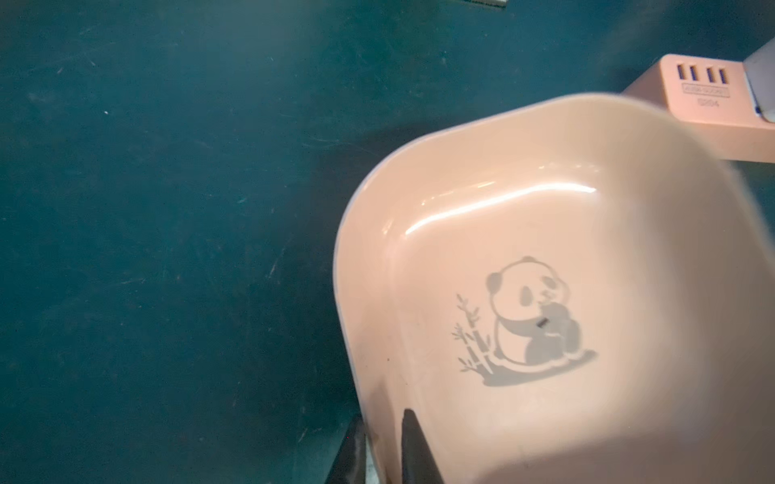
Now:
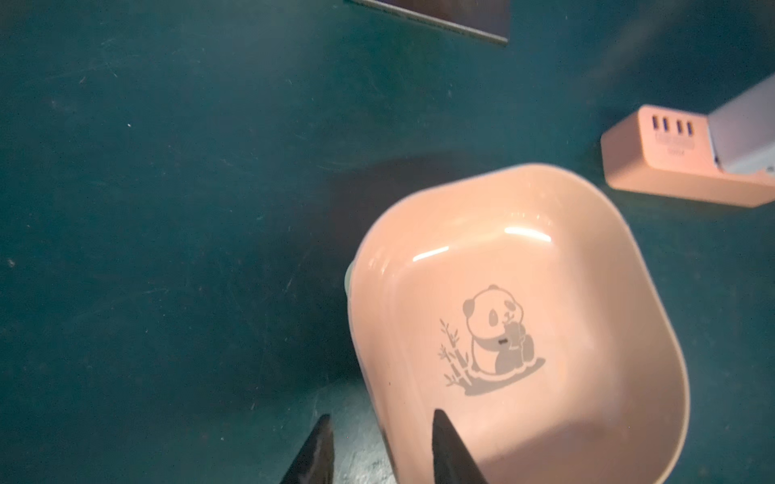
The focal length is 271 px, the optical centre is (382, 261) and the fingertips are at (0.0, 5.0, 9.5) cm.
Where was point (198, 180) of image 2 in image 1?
[177, 165]
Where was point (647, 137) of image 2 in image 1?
[673, 89]
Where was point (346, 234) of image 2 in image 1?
[334, 214]
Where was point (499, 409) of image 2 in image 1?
[527, 406]
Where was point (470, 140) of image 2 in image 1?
[468, 109]
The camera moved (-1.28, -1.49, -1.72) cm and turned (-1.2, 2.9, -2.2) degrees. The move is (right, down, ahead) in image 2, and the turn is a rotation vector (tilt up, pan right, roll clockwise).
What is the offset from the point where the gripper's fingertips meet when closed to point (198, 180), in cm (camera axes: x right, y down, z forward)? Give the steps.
In image 1: (177, 165)
Lens distortion: small
Corrected for the turn = (177, 165) rotated by (1.2, -2.9, 2.2) degrees = (157, 146)
Disparity in x = 157 - 198 = -41 px
Pixels from centre = 157 - 382 = -225 px
Depth = (focal length * move right - pixels from centre * move ahead) / disparity = (271 * (-1.28) - (-225) * (-1.72)) / (-41) = (-346.88 - 387) / (-41) = -733.88 / (-41) = 17.9 cm
Right of the camera ~ -12.1 cm
Down from the camera ~ -5.1 cm
Offset = (right, down, depth) - fingertips = (-12.1, -5.1, 17.9) - (0.0, 5.0, 9.5) = (-12.1, -10.1, 8.4) cm
Would closing now pinch that exact spot? no
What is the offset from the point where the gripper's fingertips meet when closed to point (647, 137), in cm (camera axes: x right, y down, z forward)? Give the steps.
In image 1: (673, 89)
Lens distortion: small
Corrected for the turn = (673, 89) rotated by (1.2, -2.9, 2.2) degrees = (654, 101)
Disparity in y = 101 - 137 = -36 px
Pixels from centre = 101 - 261 = -160 px
Depth = (focal length * move down - pixels from centre * move ahead) / disparity = (271 * (-1.49) - (-160) * (-1.72)) / (-36) = (-403.79 - 275.2) / (-36) = -678.99 / (-36) = 18.9 cm
Right of the camera ~ 18.5 cm
Down from the camera ~ -8.2 cm
Offset = (right, down, depth) - fingertips = (18.5, -8.2, 18.9) - (0.0, 5.0, 9.5) = (18.5, -13.2, 9.4) cm
Would closing now pinch that exact spot? no
